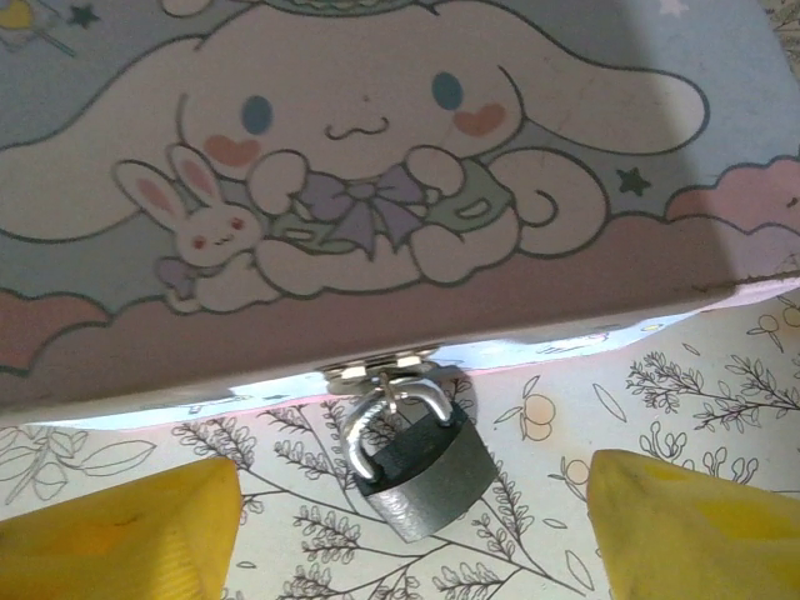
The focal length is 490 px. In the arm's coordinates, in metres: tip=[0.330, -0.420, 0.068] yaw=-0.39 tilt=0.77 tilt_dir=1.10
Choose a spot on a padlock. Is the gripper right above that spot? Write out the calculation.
Padlock: pixel (424, 473)
Going straight down, the gripper lands at: (406, 475)
Offset right in the picture ≈ 0.004 m
Offset up in the picture ≈ 0.001 m
Picture right, in the arm's axes = (cos(yaw), sin(yaw)) = (cos(-0.39), sin(-0.39)) = (0.925, -0.380)
Picture up, in the arm's axes = (-sin(yaw), cos(yaw)) = (0.380, 0.925)
Move = offset right × picture right + offset up × picture up = 0.004 × (0.925, -0.380) + 0.001 × (0.380, 0.925) = (0.004, -0.001) m
New position = tip + move = (0.330, -0.420) + (0.004, -0.001) = (0.334, -0.421) m
Length of the move = √(0.004² + (-0.001)²) = 0.004 m
Lined up (within 0.02 m)? 0.004 < 0.02, so yes
